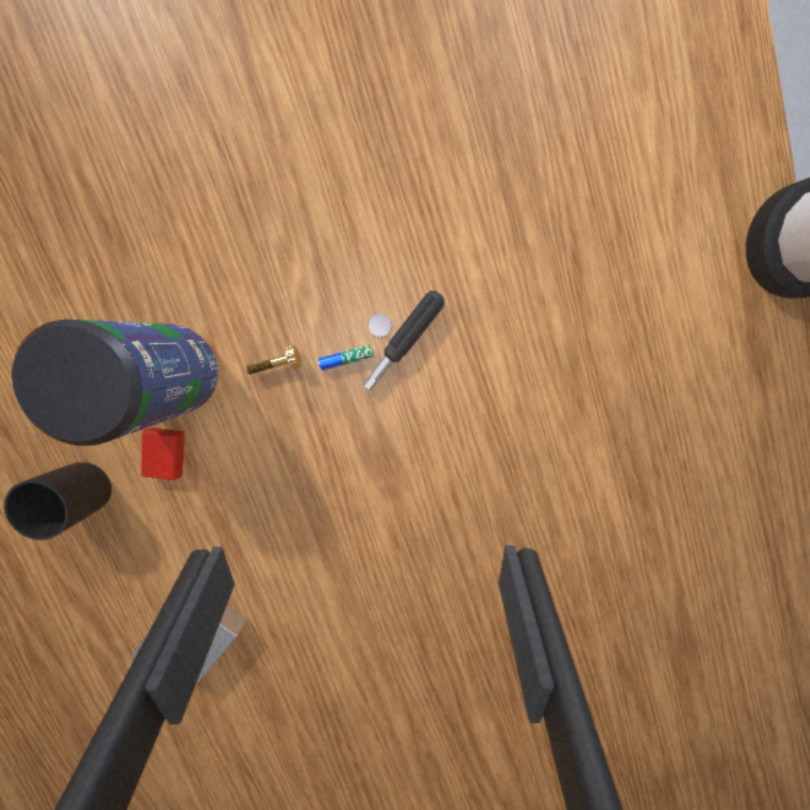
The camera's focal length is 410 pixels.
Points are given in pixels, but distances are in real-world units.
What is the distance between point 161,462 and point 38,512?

10 cm

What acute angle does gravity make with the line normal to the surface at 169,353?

90 degrees

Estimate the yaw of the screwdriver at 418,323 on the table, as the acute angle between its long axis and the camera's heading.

42 degrees

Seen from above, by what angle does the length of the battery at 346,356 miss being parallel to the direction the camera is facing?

79 degrees

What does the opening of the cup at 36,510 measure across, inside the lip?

4 cm

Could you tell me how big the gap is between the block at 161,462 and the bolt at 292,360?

8 cm

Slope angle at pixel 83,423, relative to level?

0 degrees

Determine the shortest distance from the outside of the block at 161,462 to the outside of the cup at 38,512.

4 cm

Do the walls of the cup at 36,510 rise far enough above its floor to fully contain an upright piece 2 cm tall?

Yes

